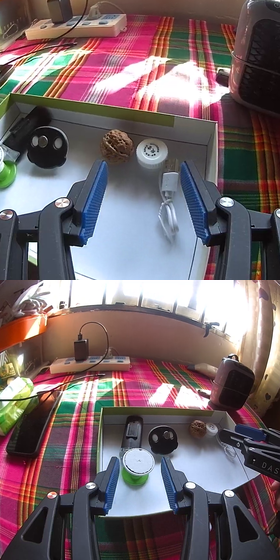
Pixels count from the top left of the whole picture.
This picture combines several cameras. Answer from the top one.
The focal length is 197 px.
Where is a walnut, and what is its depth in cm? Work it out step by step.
Pixel: (117, 147)
Opposite edges: (112, 130), (121, 162)
Span in pixels = √((121 − 112)² + (162 − 130)²) = 33 px
Physical span ≈ 2.9 cm
Distance from the camera = focal length × physical span / span in pixels = 197 × 2.9 / 33 = 17.3 cm
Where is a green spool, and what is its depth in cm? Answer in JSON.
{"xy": [1, 170], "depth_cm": 15.1}
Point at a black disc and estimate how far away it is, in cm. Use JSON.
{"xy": [47, 147], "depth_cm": 17.1}
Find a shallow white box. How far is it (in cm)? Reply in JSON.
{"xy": [95, 108], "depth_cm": 18.5}
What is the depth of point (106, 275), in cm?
10.9
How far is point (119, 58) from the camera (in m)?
0.30
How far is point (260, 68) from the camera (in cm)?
16.8
